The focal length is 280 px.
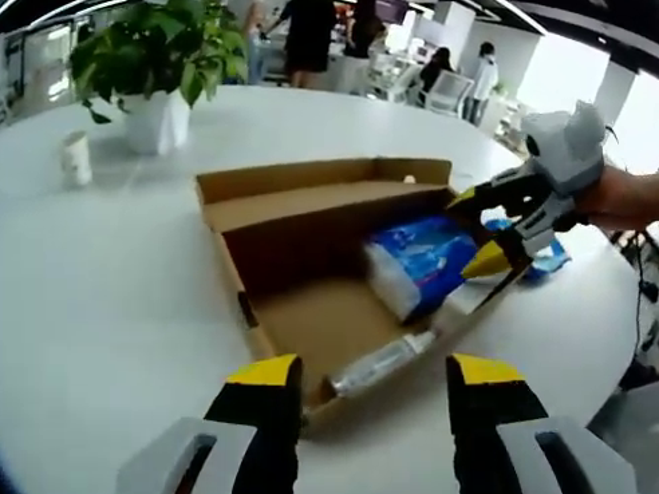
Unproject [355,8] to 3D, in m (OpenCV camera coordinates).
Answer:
(0.140, -2.315, 2.044)

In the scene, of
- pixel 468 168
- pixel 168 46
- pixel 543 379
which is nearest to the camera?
pixel 543 379

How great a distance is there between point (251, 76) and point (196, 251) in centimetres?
265.0

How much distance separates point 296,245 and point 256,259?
0.041 m

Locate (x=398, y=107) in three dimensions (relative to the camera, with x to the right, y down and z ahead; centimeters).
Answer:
(25.4, -54.4, 98.9)

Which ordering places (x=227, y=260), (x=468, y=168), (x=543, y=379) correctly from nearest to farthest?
(x=227, y=260), (x=543, y=379), (x=468, y=168)

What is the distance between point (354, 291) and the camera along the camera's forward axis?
30.5cm

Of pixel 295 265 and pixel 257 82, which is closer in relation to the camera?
pixel 295 265

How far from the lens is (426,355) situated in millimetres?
256

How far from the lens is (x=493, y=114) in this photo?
3.513m

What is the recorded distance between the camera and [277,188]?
1.257 feet

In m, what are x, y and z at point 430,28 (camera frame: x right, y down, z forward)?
(1.280, -3.073, 2.923)

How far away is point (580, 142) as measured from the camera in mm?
153

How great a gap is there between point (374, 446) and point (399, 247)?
0.646ft

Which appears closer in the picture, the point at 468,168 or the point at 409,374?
the point at 409,374

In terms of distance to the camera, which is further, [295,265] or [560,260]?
[560,260]

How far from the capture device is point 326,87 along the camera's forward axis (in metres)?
2.655

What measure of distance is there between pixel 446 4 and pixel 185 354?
268.51 inches

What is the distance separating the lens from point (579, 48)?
2670 millimetres

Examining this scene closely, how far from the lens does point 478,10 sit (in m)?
3.852

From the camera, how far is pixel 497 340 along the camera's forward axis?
10.86 inches

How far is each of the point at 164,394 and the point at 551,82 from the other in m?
6.261

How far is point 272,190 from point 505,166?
0.754 meters
